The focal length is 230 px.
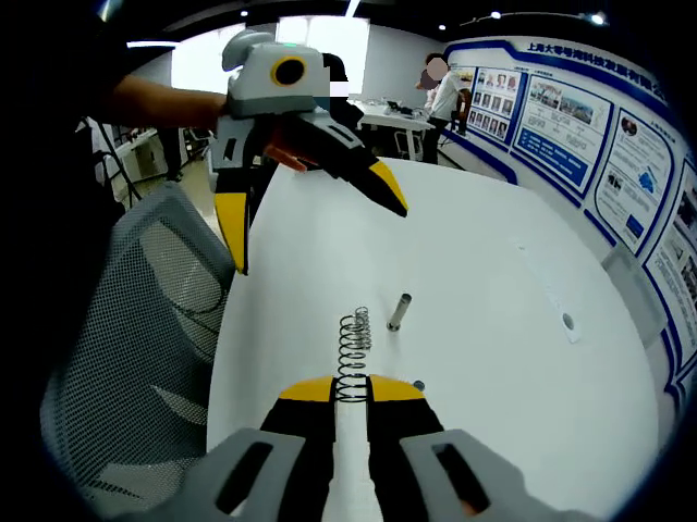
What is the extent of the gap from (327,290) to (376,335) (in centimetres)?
8.9

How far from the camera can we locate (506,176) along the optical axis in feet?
7.373

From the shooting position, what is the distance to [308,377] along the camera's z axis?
22.0 cm

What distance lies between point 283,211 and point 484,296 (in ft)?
1.310

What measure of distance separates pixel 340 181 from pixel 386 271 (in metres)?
0.324

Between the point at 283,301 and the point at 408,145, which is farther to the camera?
the point at 408,145

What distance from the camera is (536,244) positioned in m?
0.482

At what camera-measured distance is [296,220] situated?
0.417 m

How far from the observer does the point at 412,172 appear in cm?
66.8

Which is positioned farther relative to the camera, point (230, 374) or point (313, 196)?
point (313, 196)

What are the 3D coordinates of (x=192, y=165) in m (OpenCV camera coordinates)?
(-2.523, -1.633, 2.698)

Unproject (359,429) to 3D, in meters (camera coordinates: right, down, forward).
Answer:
(0.007, 0.157, 0.187)

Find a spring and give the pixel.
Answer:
[351, 346]

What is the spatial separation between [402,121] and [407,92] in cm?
277.4

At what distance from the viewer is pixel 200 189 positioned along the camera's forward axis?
2116 mm

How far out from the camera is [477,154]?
274.0 cm

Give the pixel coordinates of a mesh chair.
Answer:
(132,327)

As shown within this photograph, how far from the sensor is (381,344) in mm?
259

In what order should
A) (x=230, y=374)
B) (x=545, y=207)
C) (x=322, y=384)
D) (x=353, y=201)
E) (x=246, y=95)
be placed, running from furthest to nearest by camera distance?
(x=545, y=207) > (x=353, y=201) > (x=230, y=374) > (x=246, y=95) > (x=322, y=384)
